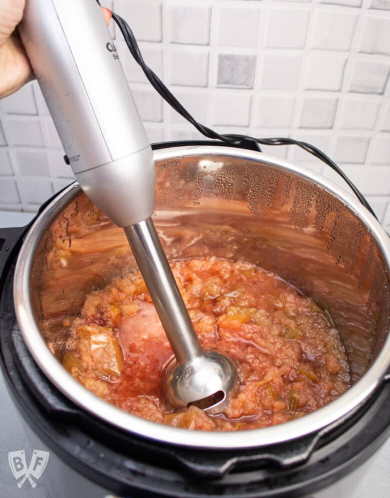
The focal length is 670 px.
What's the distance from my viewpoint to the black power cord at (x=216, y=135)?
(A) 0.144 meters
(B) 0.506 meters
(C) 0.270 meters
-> B
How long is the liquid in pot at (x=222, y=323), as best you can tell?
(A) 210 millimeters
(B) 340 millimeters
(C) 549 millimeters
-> A
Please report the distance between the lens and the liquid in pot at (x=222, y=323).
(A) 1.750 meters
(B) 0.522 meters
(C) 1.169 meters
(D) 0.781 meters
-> B
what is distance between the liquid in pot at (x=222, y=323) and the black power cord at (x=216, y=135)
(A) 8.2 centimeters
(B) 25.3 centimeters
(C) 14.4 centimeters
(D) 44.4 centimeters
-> C
